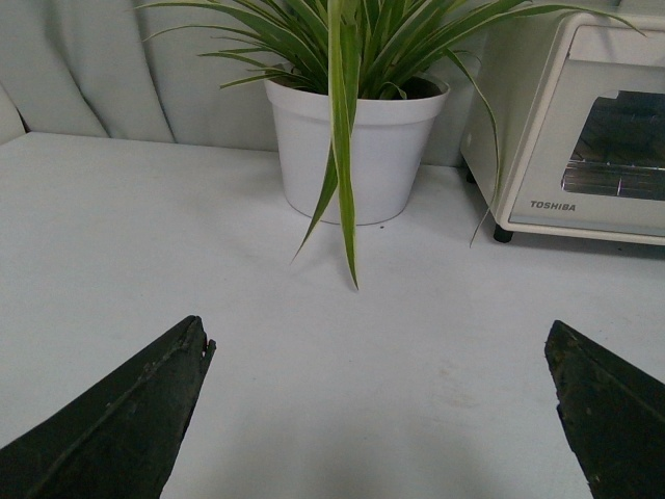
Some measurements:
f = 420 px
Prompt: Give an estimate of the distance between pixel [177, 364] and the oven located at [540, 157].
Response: About 346 mm apart.

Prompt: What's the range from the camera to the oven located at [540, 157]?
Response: It's roughly 342 mm from the lens.

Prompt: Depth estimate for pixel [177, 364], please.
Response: About 83 mm from the camera.

